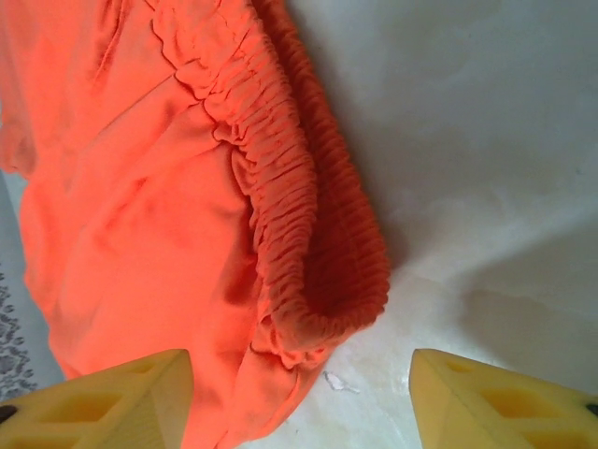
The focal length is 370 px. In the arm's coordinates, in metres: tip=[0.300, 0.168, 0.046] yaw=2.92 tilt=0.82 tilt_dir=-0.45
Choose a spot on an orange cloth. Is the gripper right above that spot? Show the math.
Orange cloth: pixel (198, 217)
Spot straight below the gripper: (326, 352)
Offset right in the picture: about -0.070 m
Offset up in the picture: about 0.024 m
Picture right, in the arm's axes = (cos(yaw), sin(yaw)) = (cos(2.92), sin(2.92)) = (-0.976, 0.220)
Picture up, in the arm's axes = (-sin(yaw), cos(yaw)) = (-0.220, -0.976)
Move = offset right * picture right + offset up * picture up = -0.070 * (-0.976, 0.220) + 0.024 * (-0.220, -0.976) = (0.063, -0.039) m
Goal = tip + move = (0.300, 0.168) + (0.063, -0.039) = (0.363, 0.129) m
Distance to move = sqrt(0.063^2 + (-0.039)^2) = 0.074 m
Lined up (within 0.02 m)? 0.074 >= 0.02, so no
